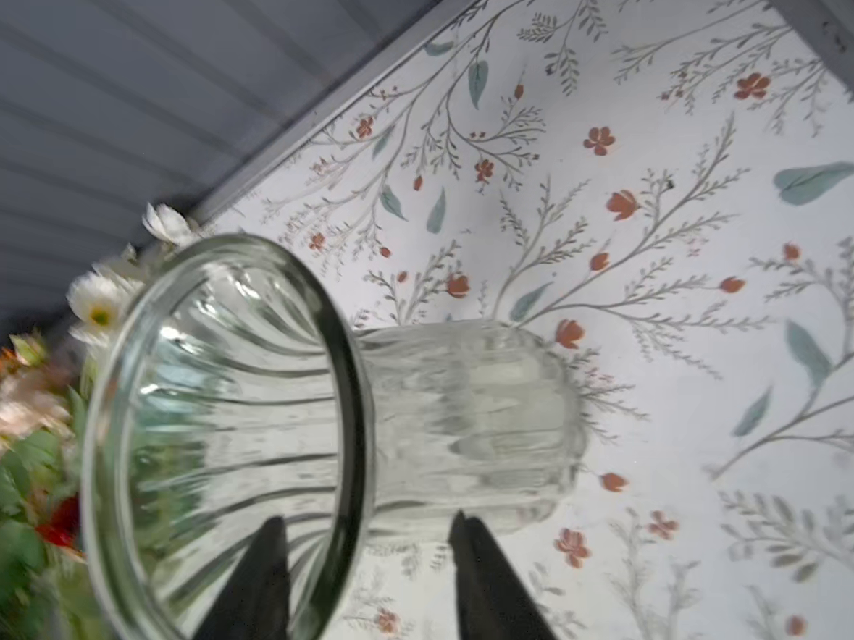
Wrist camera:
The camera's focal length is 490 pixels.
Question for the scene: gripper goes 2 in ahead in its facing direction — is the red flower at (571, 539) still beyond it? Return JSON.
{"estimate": true}

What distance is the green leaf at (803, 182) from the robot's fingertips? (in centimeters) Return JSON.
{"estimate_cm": 26.5}

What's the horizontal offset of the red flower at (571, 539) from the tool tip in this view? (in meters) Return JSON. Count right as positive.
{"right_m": 0.107}

